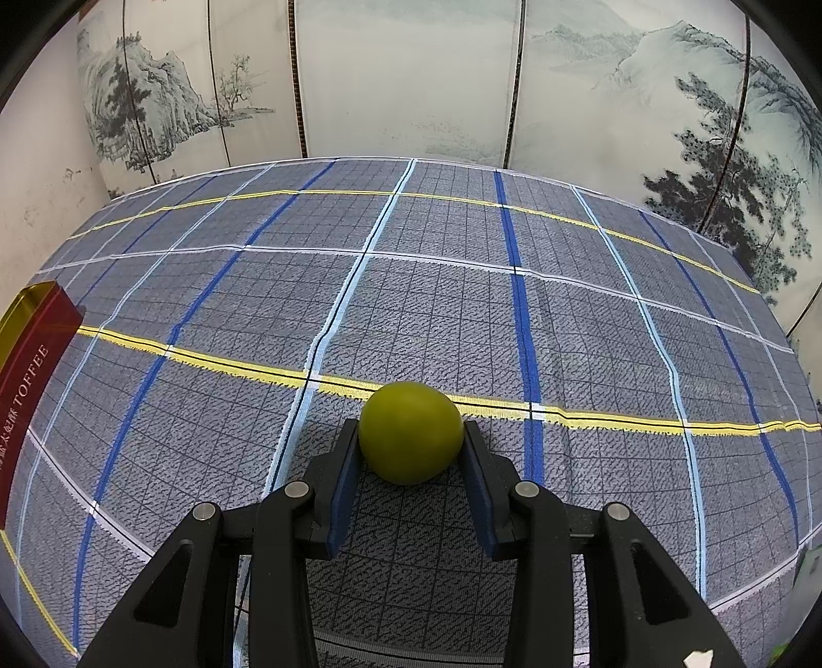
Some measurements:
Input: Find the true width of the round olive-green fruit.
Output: It's about 35 millimeters across.
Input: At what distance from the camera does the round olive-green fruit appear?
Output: The camera is 97 millimeters from the round olive-green fruit.
